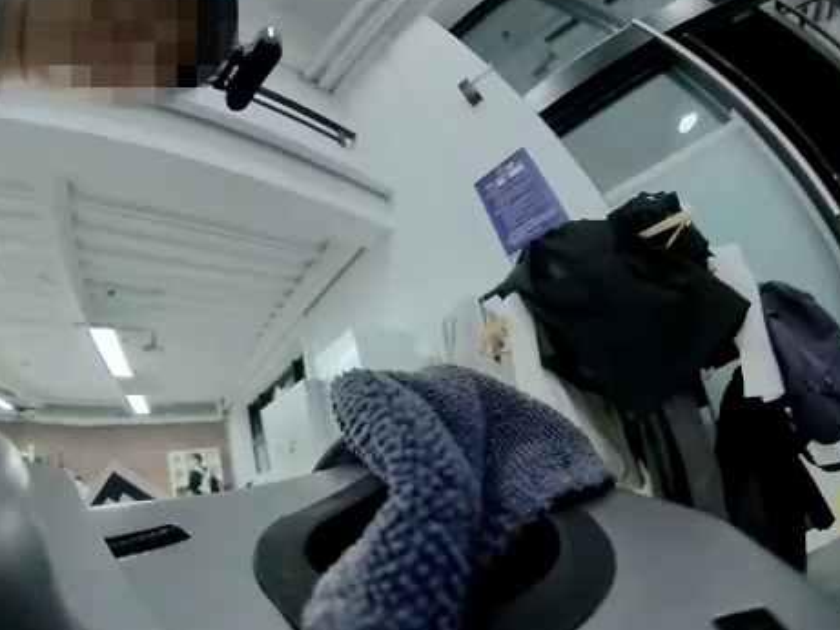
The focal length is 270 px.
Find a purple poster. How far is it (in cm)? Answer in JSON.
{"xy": [523, 206], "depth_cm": 109.5}
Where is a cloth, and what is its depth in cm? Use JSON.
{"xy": [633, 317], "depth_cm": 48.8}
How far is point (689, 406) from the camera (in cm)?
44.1
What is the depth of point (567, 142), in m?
1.411
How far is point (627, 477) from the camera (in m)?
0.673
